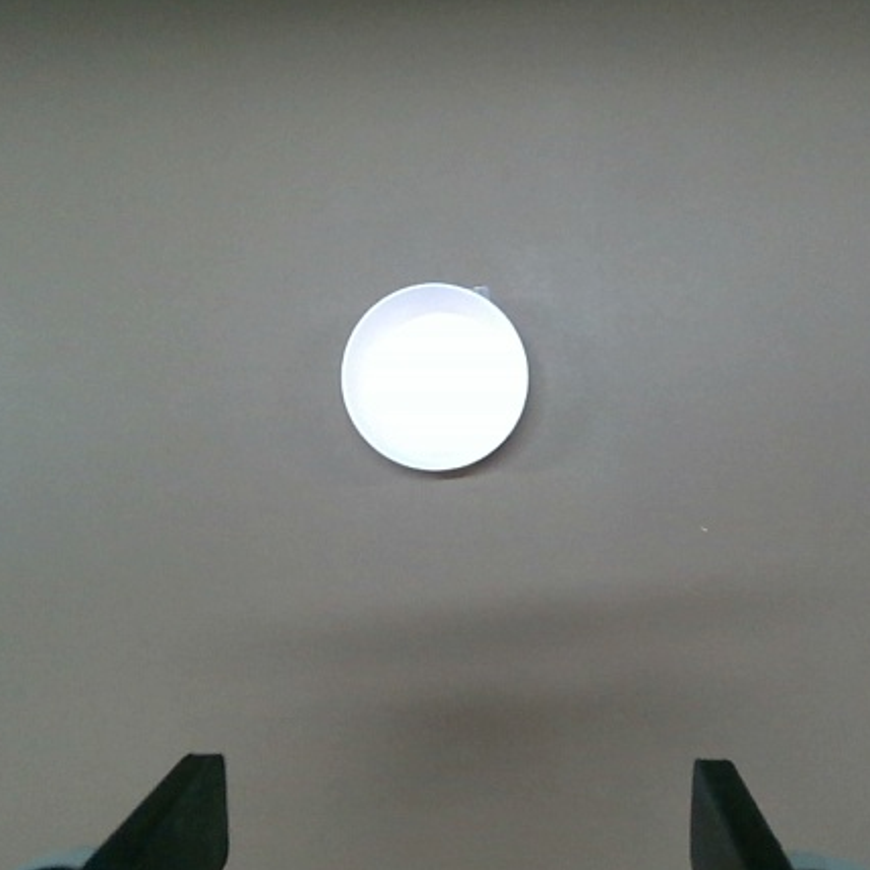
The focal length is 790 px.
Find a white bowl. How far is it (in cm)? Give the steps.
Location: (436, 364)
Opposite edges: (435, 283), (435, 470)
Span in pixels = 470 − 283 = 187 px
Real span ≈ 12.7 cm
Distance = focal length × real span ÷ span in pixels = 790 × 12.7 ÷ 187 = 53.7 cm
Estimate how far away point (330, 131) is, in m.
0.54
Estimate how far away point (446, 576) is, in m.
0.56
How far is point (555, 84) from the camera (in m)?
0.53
